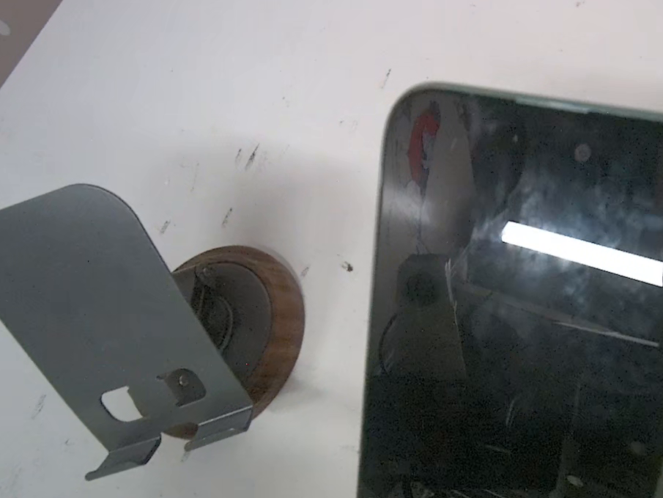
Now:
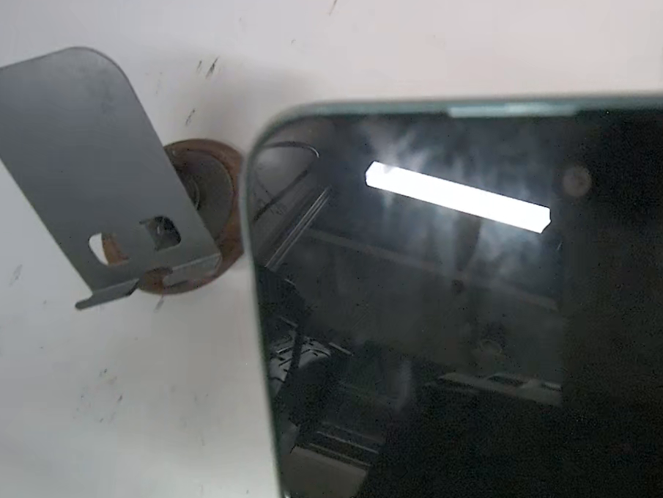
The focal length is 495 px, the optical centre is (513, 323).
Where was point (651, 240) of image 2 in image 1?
moved
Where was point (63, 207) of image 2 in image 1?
[69, 363]
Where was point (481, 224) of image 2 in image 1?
moved
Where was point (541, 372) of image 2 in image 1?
moved
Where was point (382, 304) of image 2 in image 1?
moved
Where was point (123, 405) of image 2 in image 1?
out of view
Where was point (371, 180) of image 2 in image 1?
moved
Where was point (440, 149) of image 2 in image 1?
moved
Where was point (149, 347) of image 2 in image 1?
out of view
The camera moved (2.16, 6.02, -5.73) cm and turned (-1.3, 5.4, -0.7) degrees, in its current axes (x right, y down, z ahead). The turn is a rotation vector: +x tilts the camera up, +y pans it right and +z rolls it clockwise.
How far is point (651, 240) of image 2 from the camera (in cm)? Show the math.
Match in image 1: it moved, so can't triangulate
Depth by eye ~ 5.3 cm
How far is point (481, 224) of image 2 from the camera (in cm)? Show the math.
Match in image 1: it moved, so can't triangulate
Depth by eye ~ 5.8 cm
